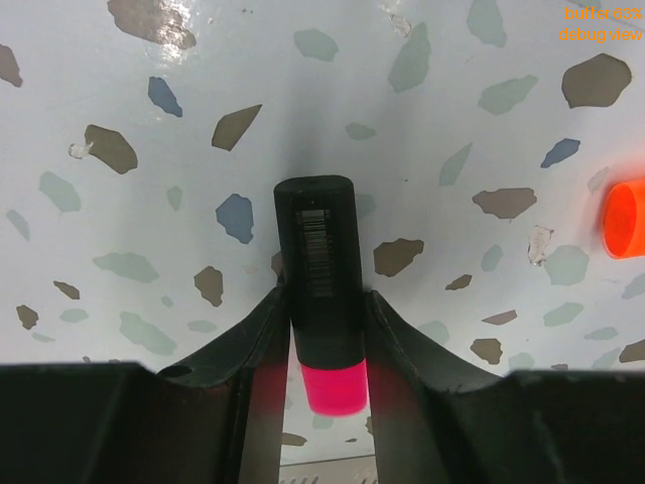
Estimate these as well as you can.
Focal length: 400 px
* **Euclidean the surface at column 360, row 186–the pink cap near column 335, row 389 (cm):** 7.5
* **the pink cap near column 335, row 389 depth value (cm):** 14.6
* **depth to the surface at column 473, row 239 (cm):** 13.8
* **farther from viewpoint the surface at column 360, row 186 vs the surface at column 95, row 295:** surface at column 95, row 295
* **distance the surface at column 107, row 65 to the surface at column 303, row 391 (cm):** 15.1
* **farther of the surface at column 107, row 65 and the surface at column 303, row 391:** surface at column 303, row 391
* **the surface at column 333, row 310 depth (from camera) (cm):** 13.1
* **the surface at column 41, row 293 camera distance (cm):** 14.8
